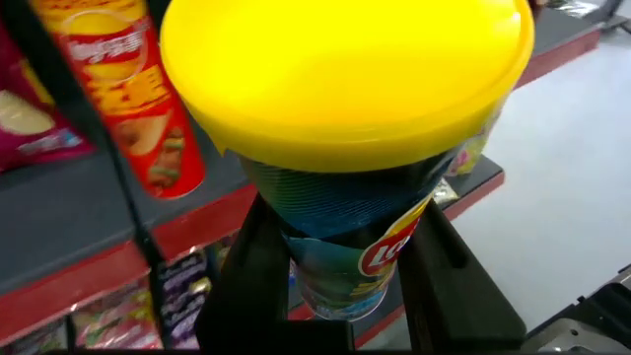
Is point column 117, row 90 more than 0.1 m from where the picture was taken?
yes
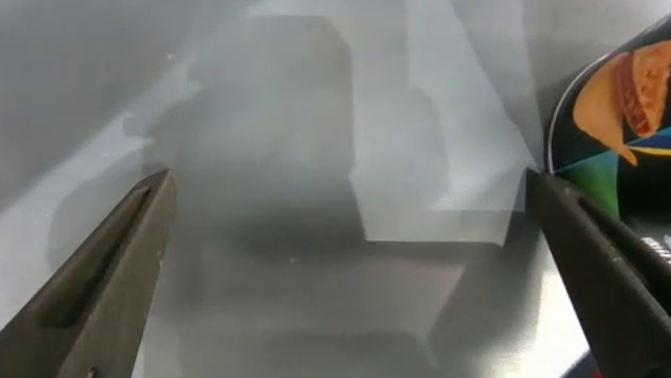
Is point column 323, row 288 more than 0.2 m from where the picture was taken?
no
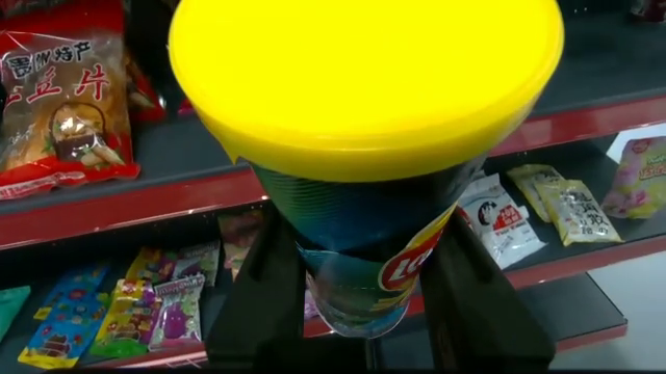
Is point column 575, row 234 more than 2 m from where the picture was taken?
no
